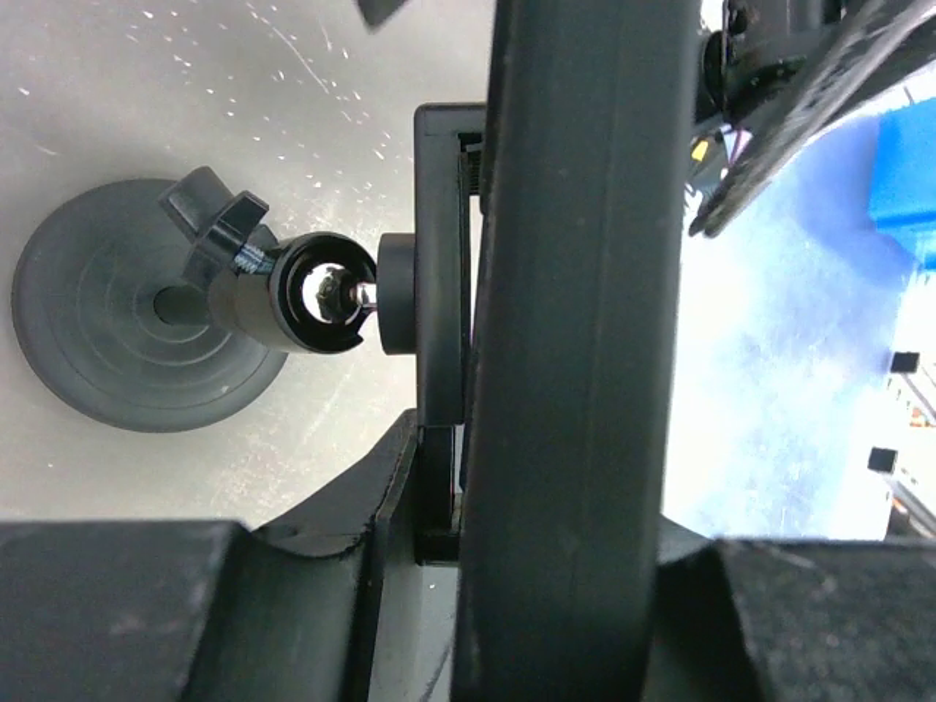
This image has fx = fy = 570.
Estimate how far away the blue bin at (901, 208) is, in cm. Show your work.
Real size ≈ 15.1 cm
Edge pixels: (902, 108), (902, 244)
Apparent size = 244 - 108 = 136 px
Depth = focal length · real size / apparent size = 570 · 15.1 / 136 = 63.3 cm
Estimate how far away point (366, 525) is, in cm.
7.7
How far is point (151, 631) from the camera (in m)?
0.031
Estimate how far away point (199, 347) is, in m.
0.264
